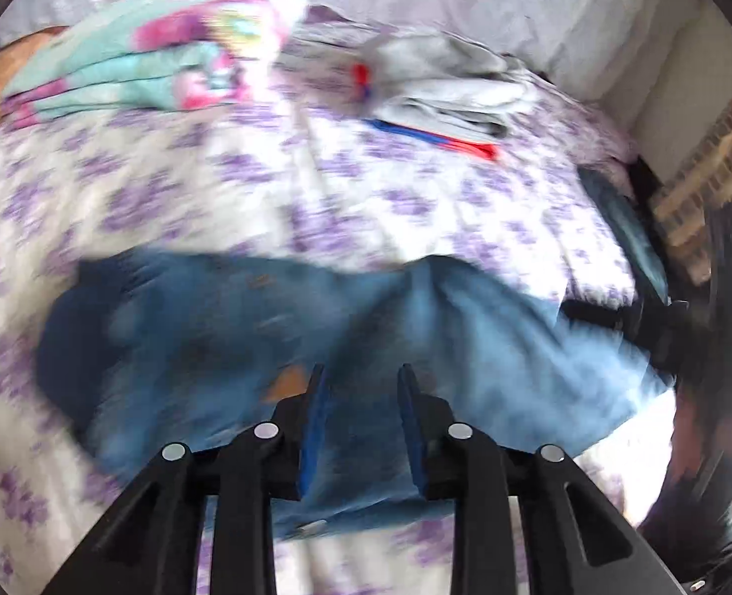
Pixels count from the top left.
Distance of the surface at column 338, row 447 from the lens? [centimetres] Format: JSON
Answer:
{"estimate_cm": 15.0}
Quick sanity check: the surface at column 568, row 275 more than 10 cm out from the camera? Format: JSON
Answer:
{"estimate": true}
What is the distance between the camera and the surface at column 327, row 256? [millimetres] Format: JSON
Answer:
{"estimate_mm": 231}
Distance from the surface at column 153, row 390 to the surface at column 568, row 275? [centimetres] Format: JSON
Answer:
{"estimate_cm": 43.9}
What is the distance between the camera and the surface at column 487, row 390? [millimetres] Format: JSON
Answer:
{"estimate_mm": 193}
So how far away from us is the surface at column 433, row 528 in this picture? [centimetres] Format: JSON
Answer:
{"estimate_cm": 15.7}
